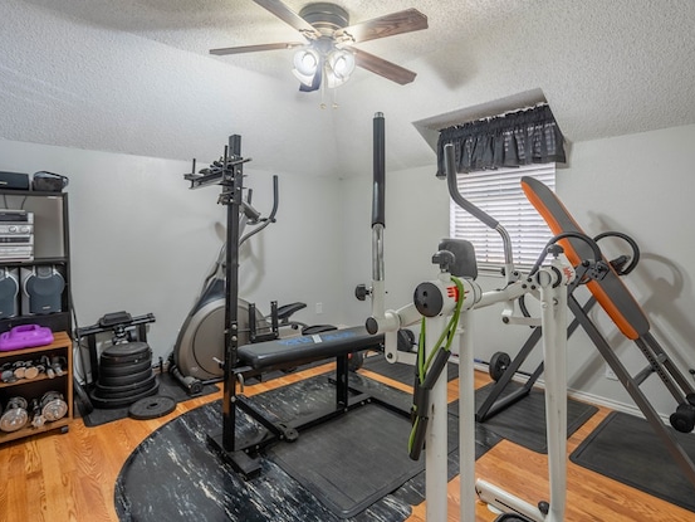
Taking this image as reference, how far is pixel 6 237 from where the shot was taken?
2.44m

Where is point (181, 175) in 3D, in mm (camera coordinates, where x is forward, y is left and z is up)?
(3490, 1501, 773)

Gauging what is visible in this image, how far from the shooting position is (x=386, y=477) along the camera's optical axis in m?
2.00

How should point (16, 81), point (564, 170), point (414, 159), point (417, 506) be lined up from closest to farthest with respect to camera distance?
point (417, 506)
point (16, 81)
point (564, 170)
point (414, 159)

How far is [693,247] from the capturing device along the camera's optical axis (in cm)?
241

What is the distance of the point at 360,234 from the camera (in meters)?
4.61

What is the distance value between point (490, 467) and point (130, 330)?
285cm

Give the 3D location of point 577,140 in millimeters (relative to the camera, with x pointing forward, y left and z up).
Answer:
(2825, -1681, 882)

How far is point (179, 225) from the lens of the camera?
3509 mm

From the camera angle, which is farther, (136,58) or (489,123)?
(489,123)

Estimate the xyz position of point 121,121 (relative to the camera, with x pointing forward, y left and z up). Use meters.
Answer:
(2.92, 1.71, 1.06)

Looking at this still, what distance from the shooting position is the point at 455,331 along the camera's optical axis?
111cm

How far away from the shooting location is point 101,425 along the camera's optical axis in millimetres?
2529

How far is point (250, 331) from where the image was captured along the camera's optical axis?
11.4ft

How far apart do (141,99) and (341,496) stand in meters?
2.91

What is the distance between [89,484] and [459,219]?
3.29m

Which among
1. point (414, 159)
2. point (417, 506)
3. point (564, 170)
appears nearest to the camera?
point (417, 506)

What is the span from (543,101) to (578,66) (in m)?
0.48

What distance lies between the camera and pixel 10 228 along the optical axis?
2.46 m

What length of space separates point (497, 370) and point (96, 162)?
349cm

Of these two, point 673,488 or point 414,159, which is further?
point 414,159

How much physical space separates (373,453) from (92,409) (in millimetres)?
2002
